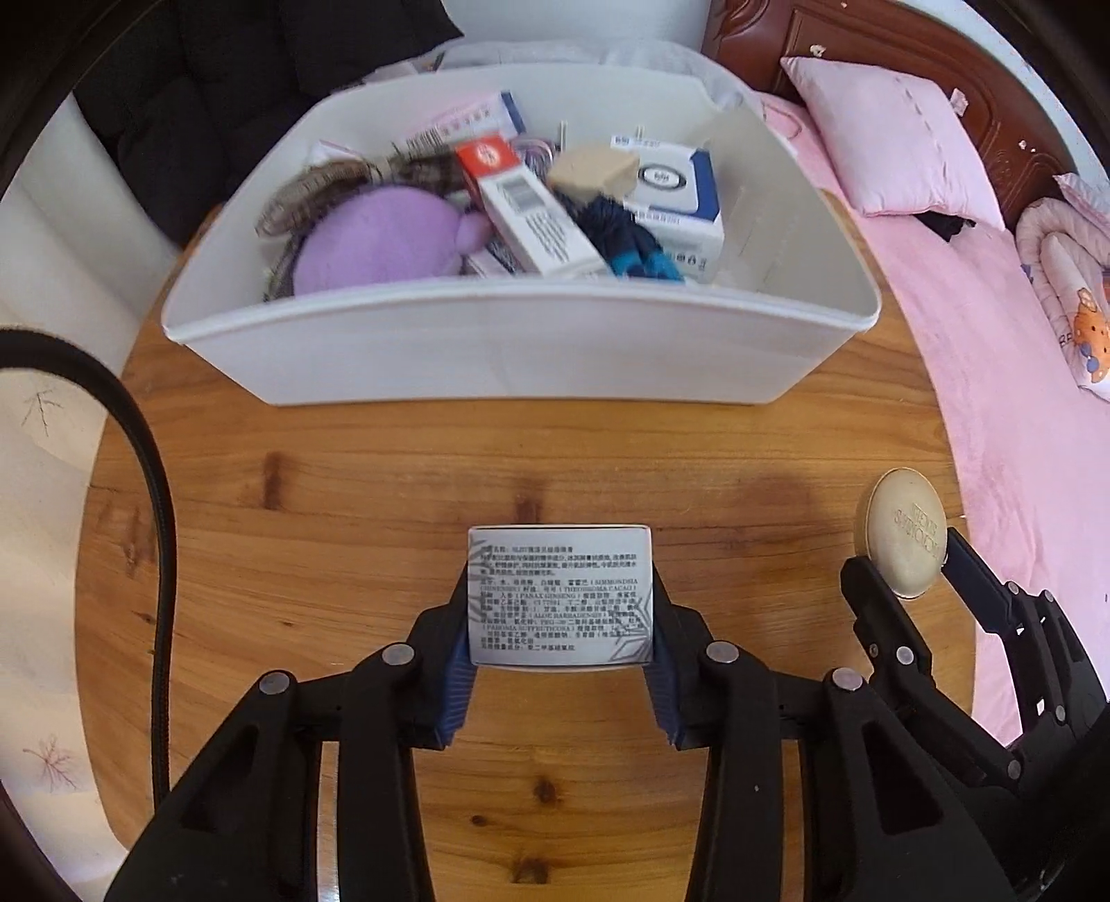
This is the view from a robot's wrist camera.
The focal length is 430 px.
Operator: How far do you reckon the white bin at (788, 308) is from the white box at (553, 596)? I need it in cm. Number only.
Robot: 12.0
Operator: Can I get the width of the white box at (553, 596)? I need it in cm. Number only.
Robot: 4.3
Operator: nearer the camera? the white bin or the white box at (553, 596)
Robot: white box
